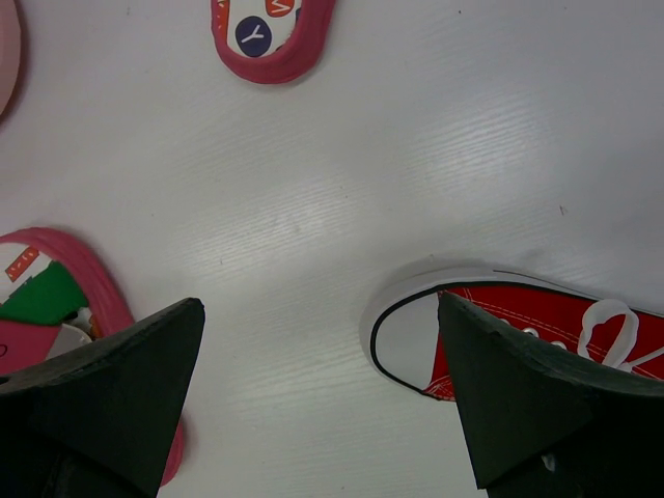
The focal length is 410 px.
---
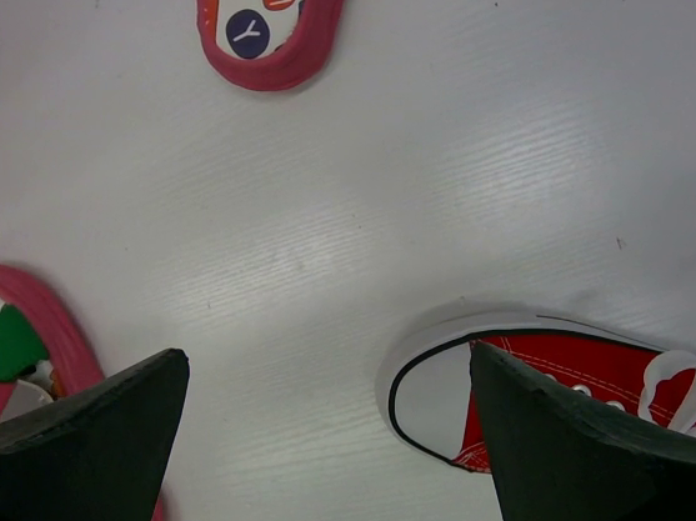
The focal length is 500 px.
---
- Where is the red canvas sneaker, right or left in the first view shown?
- Right
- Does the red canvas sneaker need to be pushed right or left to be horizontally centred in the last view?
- Left
